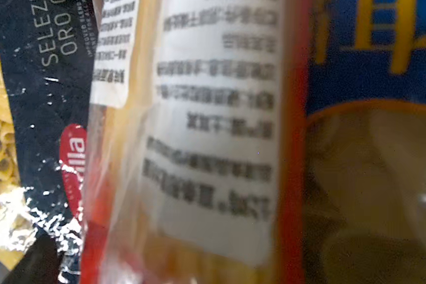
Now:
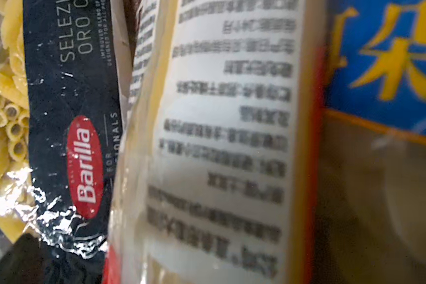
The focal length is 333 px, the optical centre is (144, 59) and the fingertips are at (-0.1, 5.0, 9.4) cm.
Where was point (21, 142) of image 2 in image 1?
[6, 158]
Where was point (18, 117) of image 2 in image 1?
out of view
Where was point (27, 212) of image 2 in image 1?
[25, 238]
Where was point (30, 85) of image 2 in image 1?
[10, 96]
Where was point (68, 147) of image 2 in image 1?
[62, 160]
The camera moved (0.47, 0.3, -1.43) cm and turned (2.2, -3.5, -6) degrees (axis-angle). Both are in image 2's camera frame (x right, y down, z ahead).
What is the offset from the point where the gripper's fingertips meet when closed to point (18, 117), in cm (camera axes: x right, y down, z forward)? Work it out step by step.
Same point in image 1: out of view, so can't triangulate
Estimated depth ≈ 16.3 cm
Right of the camera ≈ -6.2 cm
Down from the camera ≈ 2.6 cm
Offset = (right, down, depth) − fingertips = (-6.2, 2.6, 16.3) − (-0.1, 5.0, 9.4) = (-6.1, -2.4, 6.9) cm
Between the fingers? no
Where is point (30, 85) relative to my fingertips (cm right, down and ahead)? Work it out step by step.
Same point in image 1: (10, 96)
Lens distortion: small
Without the rotation = (10, 96) rotated by (-2.2, 3.5, 6) degrees = (29, 95)
Shift in y = 95 − 85 = 10 px
Pixels from centre = 95 − 59 = 36 px
Depth = (focal length × move down − pixels from centre × move ahead) ÷ shift = (333 × 0.3 − 36 × (-1.43)) ÷ 10 = (99.9 − (-51.48)) ÷ 10 = 151.38 ÷ 10 = 15.1 cm
Right of the camera = (x − centre x) × depth ÷ focal length = (30 − 144) × 15.1 ÷ 333 = -5.2 cm
Down from the camera = (y − centre y) × depth ÷ focal length = (85 − 59) × 15.1 ÷ 333 = 1.2 cm
Offset = (right, down, depth) − fingertips = (-5.2, 1.2, 15.1) − (-0.1, 5.0, 9.4) = (-5.1, -3.8, 5.7) cm
Between the fingers? no
